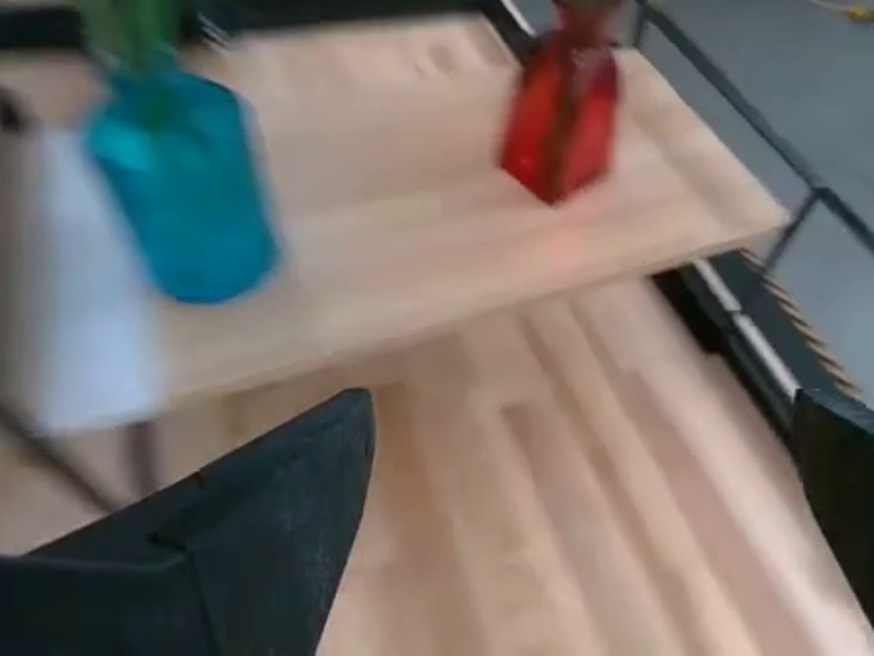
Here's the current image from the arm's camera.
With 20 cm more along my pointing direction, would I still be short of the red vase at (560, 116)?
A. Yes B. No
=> A. Yes
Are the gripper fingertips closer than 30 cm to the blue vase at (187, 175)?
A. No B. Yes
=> B. Yes
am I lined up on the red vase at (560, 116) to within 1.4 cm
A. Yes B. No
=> B. No
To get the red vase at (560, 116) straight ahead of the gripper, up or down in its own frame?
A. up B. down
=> A. up
